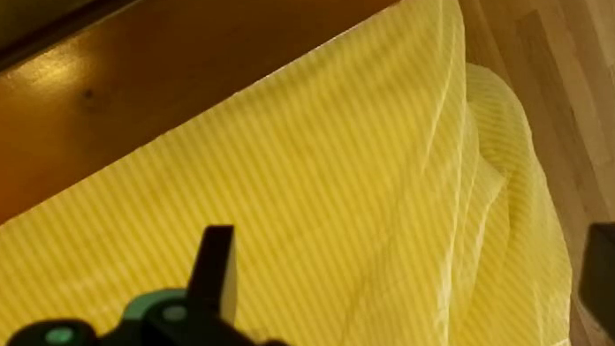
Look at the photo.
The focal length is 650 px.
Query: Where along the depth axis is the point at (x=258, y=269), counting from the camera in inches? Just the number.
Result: 19.2
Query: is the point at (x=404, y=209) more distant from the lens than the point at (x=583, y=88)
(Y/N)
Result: N
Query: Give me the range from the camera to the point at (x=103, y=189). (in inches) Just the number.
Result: 17.4
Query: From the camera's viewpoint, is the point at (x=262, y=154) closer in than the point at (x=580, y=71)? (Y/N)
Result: Y
